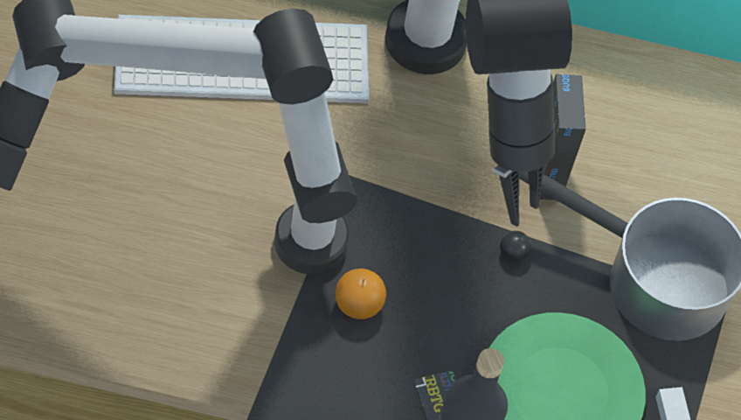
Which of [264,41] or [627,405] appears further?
[627,405]

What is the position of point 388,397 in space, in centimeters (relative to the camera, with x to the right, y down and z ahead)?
(2.3, 24.4, 260.8)

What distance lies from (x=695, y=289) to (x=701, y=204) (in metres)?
0.122

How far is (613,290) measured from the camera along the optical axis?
271.0cm

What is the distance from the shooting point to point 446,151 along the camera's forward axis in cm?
281.5

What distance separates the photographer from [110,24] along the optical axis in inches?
94.58

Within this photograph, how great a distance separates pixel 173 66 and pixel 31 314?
45.0 centimetres

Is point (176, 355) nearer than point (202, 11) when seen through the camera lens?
Yes

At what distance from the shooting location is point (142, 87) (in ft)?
9.189

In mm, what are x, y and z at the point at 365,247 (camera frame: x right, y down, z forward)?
(-7, 51, 2721)

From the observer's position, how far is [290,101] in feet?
7.592

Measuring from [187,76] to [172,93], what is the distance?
0.105 feet

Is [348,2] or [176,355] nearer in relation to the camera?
[176,355]

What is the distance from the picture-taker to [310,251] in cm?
266.9

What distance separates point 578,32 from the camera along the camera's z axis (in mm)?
2945

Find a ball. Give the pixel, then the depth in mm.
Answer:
[515, 246], 2699 mm

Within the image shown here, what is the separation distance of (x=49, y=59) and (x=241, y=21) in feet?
1.624

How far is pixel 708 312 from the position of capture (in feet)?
8.639
